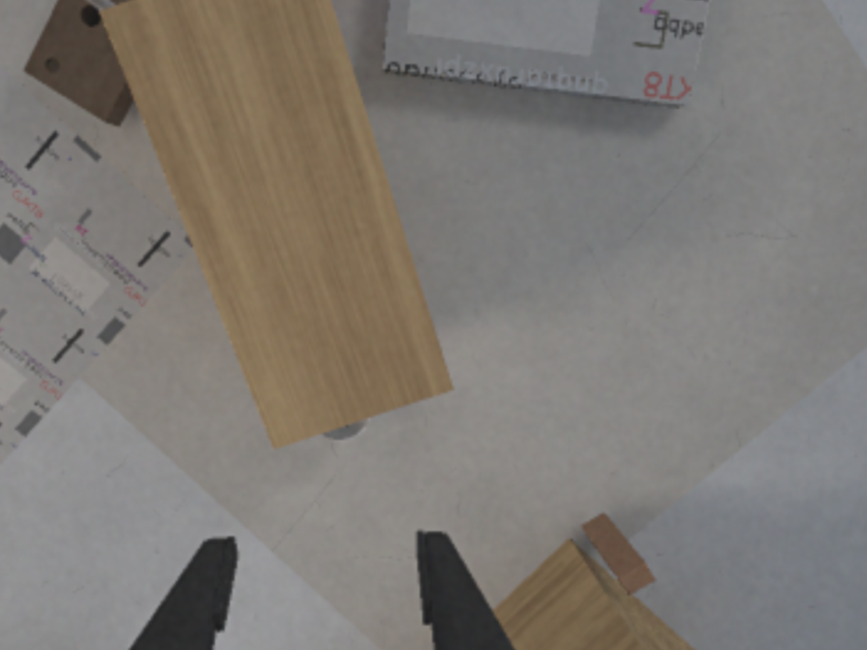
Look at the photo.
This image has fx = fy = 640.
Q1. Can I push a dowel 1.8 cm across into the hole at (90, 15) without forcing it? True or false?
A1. False

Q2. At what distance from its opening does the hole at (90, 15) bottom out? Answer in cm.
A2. 1.4 cm

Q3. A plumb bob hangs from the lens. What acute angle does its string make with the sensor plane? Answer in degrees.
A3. 76°

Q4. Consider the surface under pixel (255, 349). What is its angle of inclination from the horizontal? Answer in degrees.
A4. 0°

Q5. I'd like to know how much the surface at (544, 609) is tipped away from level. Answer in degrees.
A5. 90°

